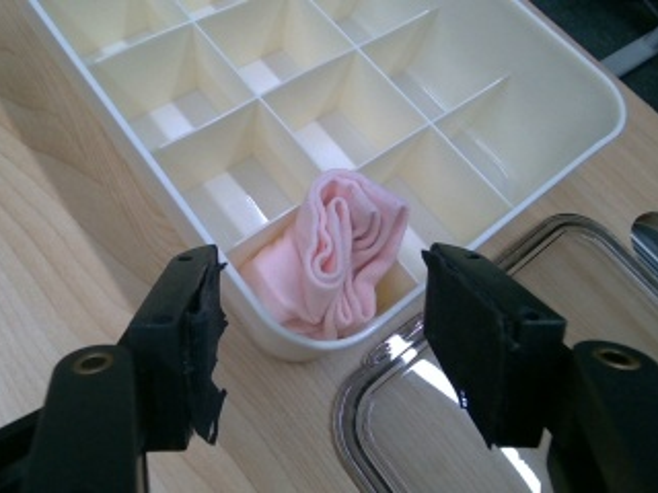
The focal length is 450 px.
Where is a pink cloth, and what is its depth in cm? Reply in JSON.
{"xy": [313, 274], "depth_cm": 17.6}
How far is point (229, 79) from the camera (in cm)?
22.8
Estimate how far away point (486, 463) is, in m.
0.21
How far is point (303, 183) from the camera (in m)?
0.23
